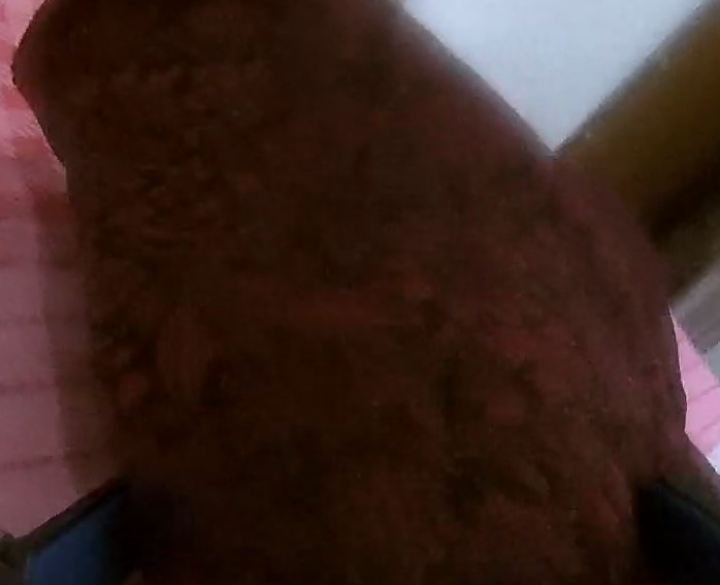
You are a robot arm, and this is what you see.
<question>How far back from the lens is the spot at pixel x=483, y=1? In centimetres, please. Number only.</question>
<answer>58.7</answer>
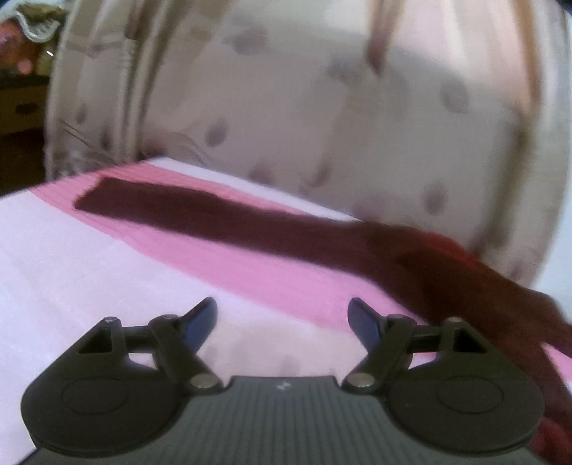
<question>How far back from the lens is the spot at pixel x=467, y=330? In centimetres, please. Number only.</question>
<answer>7.6</answer>
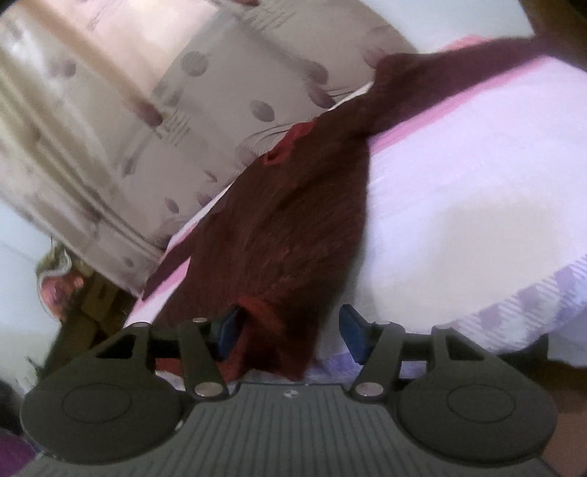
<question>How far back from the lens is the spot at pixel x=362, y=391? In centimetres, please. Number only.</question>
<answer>5.7</answer>
